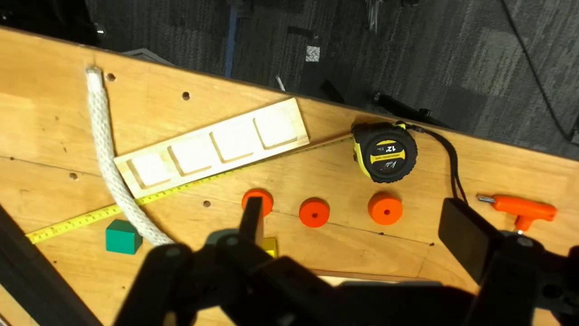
> Does the wooden board @ (211, 149) fit in 1 inch of space side to side?
No
> Longest visible extent of the wooden board @ (211, 149) (inches)?
Approx. 8.4 inches
> Find the depth of the wooden board @ (211, 149). In inches, please.
Approx. 14.7 inches
